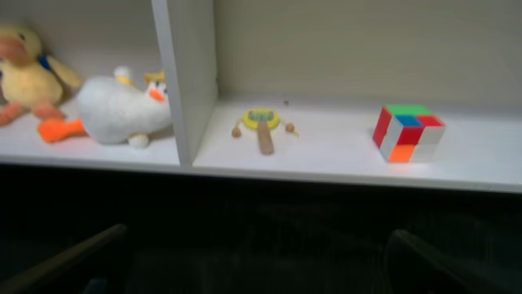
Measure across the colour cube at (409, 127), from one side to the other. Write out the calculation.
Physical span ≈ 6.6 cm
Edge pixels: (409, 105), (409, 162)
Span in the image = 162 - 105 = 57 px
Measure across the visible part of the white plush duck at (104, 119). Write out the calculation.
Physical span ≈ 7.6 cm
Edge pixels: (103, 143), (107, 77)
Span in the image = √((107 - 103)² + (143 - 77)²) = 66 px
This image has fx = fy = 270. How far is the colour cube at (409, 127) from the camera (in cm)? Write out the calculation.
Distance = focal length × physical span / span in the image = 270 × 6.6 / 57 = 31.3 cm
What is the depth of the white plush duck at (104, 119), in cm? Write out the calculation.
Distance = focal length × physical span / span in the image = 270 × 7.6 / 66 = 31.1 cm
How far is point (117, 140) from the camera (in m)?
0.312
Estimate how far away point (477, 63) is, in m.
0.404
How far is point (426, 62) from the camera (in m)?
0.406
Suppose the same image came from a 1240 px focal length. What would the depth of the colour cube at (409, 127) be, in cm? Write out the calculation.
Distance = focal length × physical span / span in the image = 1240 × 6.6 / 57 = 143.6 cm
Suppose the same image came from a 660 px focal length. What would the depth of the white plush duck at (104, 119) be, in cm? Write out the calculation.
Distance = focal length × physical span / span in the image = 660 × 7.6 / 66 = 76.0 cm
